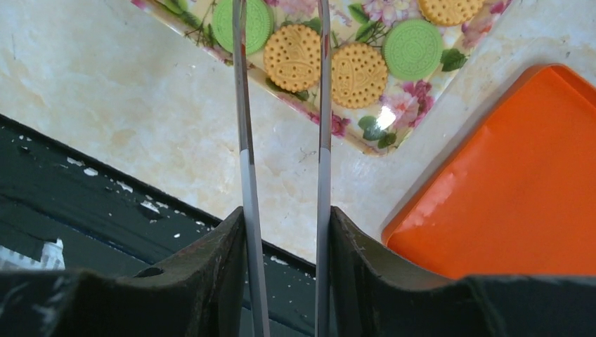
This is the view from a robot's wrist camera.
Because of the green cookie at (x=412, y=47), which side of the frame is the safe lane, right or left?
Left.
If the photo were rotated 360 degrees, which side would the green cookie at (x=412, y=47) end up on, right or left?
Right.
